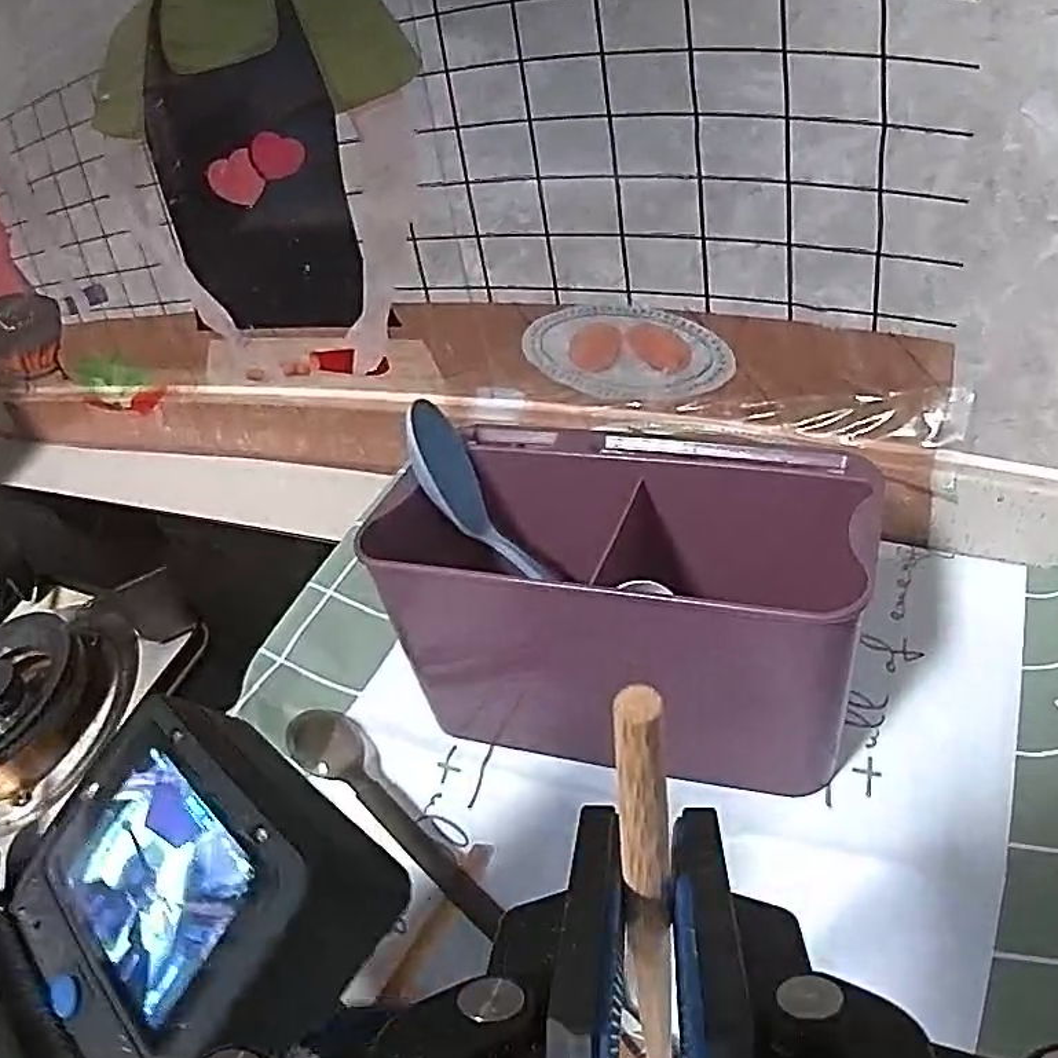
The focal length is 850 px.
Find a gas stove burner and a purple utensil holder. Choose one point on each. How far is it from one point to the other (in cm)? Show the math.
Gas stove burner: pixel (28, 706), depth ≈ 36.6 cm
Purple utensil holder: pixel (761, 544), depth ≈ 33.9 cm
Difference in the image plane ≈ 38.8 cm
Depth difference = 36.6 - 33.9 = 2.7 cm
Straight-line distance = √(difference in the image plane² + depth difference²) = √(38.8² + 2.7²) = 38.9 cm
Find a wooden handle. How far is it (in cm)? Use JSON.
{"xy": [647, 842], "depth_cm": 11.0}
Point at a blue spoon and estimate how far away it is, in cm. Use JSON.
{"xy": [440, 464], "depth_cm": 33.0}
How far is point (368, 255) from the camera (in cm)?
43.1
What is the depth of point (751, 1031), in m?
0.077
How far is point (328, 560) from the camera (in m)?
0.445
